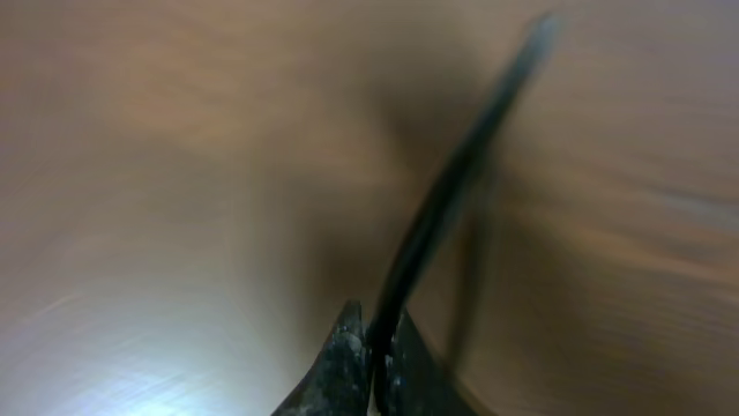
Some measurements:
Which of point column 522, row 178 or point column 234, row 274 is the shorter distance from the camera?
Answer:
point column 234, row 274
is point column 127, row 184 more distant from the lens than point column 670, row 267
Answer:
No
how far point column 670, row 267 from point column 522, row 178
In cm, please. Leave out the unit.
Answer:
9.3
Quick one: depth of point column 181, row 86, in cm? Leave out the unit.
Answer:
17.2
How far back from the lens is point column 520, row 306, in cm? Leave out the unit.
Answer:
17.7
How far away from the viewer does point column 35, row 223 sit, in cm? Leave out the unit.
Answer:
14.9
